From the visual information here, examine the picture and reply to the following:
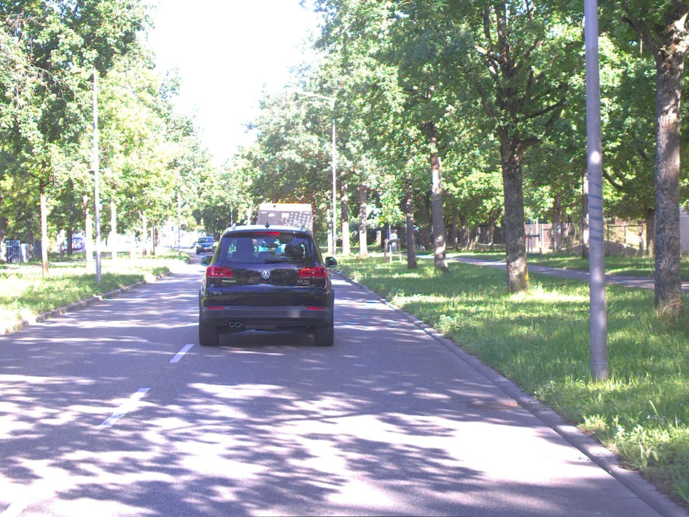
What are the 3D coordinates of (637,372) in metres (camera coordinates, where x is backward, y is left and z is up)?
(-14.03, -2.79, -1.07)

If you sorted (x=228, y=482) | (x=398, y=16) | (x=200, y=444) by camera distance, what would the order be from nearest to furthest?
(x=228, y=482) < (x=200, y=444) < (x=398, y=16)

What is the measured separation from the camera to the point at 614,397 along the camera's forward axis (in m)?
12.2

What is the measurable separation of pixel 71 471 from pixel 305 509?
2.05 m

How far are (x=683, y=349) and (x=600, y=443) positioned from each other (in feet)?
19.5

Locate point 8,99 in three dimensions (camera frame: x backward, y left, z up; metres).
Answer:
(-35.68, 8.12, 3.82)

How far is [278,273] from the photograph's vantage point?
18963 mm

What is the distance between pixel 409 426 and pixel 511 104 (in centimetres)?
2102

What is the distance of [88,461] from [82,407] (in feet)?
10.9

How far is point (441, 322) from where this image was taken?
2499 centimetres

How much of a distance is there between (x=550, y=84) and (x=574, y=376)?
56.2 feet

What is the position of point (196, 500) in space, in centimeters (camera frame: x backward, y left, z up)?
(-866, 87, -141)

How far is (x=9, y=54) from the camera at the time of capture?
33494mm

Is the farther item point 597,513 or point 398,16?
point 398,16

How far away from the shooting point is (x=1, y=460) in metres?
10.3

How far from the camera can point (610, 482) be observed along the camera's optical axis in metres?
9.30

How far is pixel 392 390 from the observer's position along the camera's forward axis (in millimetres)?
14692

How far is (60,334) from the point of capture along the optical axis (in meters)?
24.2

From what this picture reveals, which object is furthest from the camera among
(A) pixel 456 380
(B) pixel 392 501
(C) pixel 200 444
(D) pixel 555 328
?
(D) pixel 555 328

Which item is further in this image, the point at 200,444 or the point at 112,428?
the point at 112,428

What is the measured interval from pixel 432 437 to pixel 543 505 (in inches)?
113

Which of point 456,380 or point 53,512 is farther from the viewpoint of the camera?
point 456,380

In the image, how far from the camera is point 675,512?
815 centimetres
